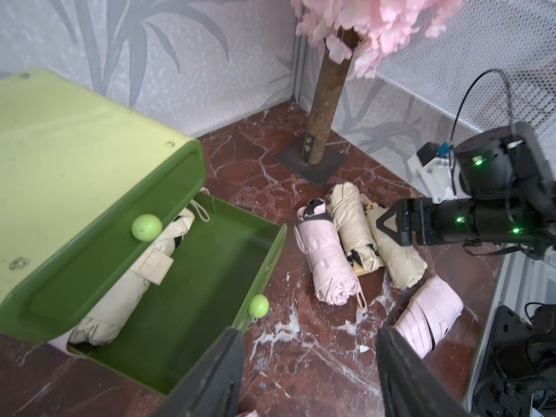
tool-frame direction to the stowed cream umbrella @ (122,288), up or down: down
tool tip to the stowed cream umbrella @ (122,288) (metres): 0.24
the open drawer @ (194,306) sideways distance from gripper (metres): 0.14 to the left
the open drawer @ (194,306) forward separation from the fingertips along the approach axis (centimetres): 14
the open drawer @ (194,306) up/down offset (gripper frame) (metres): 0.14 down
